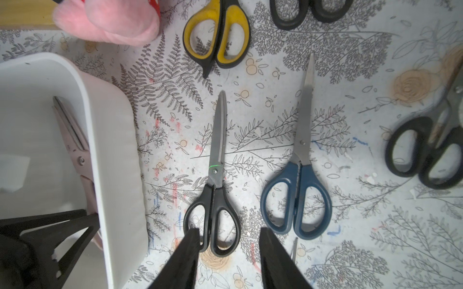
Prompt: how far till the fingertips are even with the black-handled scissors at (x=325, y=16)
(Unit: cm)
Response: approximately 11.7 cm

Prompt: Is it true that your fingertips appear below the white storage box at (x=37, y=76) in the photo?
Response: yes

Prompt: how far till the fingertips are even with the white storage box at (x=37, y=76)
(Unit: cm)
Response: approximately 11.4 cm

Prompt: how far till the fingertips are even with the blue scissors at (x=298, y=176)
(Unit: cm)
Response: approximately 7.3 cm

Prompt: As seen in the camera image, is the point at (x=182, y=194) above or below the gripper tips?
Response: above

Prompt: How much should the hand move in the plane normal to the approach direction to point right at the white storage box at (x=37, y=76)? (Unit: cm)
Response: 19.9 cm to the left, 7.2 cm up

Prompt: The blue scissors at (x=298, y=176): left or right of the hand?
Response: right

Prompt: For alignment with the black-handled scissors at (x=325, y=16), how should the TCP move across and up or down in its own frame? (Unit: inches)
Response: 3.4 in to the right, 4.7 in up

